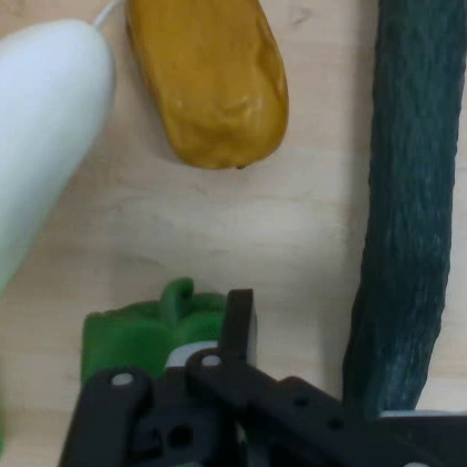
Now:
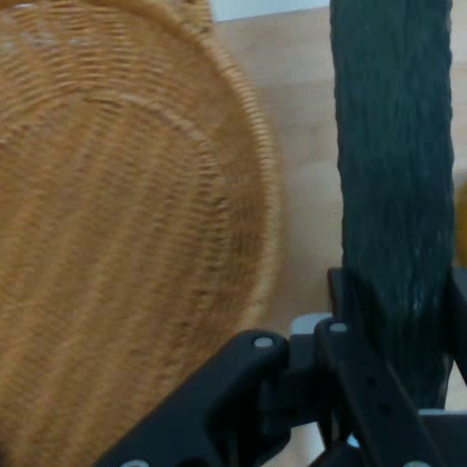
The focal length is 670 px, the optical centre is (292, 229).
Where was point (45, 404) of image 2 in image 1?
out of view
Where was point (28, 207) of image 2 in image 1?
out of view
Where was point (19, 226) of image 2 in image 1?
out of view
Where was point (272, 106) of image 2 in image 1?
out of view
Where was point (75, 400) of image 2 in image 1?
out of view
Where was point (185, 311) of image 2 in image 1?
out of view
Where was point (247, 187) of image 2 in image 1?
out of view
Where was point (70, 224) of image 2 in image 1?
out of view
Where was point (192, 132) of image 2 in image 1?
out of view
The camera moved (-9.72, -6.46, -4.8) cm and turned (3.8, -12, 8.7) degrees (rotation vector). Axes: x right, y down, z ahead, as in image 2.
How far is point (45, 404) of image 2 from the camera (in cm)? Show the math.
Match in image 1: out of view, so can't triangulate
Depth by eye ≈ 38.0 cm
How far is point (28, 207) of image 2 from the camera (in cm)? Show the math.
Match in image 1: out of view, so can't triangulate
Depth by eye ≈ 40.2 cm
